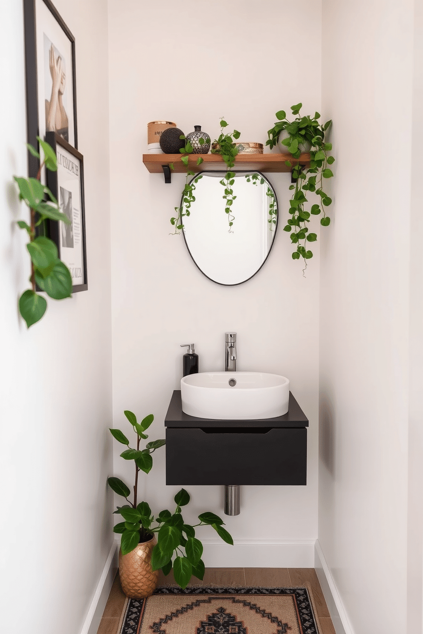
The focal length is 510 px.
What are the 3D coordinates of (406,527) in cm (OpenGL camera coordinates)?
(47, -51, -122)

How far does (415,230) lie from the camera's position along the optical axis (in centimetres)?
117

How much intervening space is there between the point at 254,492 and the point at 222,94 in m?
1.78

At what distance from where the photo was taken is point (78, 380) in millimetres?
1667

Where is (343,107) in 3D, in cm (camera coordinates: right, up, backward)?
(47, 75, -180)

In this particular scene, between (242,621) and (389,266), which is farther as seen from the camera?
(242,621)

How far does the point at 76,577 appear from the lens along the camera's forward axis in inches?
63.9

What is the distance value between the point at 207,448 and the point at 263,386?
0.41 m

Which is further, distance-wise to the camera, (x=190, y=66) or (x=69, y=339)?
(x=190, y=66)

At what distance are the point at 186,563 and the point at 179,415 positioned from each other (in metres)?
0.57

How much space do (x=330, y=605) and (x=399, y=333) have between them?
1276 millimetres

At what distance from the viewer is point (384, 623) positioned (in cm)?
137

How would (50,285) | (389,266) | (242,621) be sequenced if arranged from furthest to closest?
(242,621) > (389,266) > (50,285)

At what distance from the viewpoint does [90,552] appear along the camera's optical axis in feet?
5.95

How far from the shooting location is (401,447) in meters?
1.25

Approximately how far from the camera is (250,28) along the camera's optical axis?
7.20ft

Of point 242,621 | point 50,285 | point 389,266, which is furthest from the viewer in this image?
point 242,621

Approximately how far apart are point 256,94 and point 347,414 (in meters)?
1.41

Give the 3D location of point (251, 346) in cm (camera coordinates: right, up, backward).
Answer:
(18, -13, -229)

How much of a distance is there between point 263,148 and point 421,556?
1649mm

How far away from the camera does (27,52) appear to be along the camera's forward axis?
117 cm

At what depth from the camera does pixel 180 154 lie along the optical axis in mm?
2029

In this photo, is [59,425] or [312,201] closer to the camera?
[59,425]
